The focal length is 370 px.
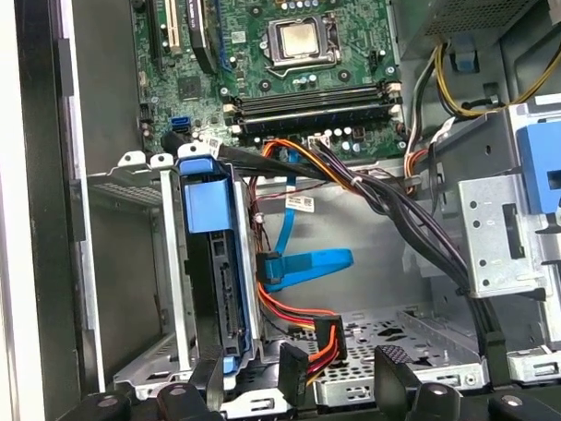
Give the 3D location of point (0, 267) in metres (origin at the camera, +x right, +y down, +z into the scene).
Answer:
(-0.276, 0.056, 0.352)

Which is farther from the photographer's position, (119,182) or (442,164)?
(442,164)

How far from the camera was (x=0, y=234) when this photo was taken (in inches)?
14.00

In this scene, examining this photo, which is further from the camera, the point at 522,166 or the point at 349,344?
the point at 349,344

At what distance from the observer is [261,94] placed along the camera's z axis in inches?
13.66

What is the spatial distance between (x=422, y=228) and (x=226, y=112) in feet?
0.63

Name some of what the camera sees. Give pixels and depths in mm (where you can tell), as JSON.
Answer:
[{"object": "orange-and-black plug", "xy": [320, 340], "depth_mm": 199}, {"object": "cage", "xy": [170, 286]}, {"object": "blue cable", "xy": [311, 262]}]

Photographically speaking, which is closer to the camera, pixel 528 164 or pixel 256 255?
pixel 528 164

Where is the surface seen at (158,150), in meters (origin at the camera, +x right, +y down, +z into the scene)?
(-0.114, -0.056, 0.342)

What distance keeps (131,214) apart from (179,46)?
162 mm

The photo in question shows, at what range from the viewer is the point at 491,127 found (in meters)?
0.21

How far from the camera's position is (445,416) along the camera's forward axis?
9.0 cm

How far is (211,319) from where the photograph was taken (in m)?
0.19

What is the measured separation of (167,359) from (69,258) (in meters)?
0.09

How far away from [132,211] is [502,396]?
28.1 centimetres

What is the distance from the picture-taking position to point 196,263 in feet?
0.65

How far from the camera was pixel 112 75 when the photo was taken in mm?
285

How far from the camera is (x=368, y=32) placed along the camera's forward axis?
0.35m
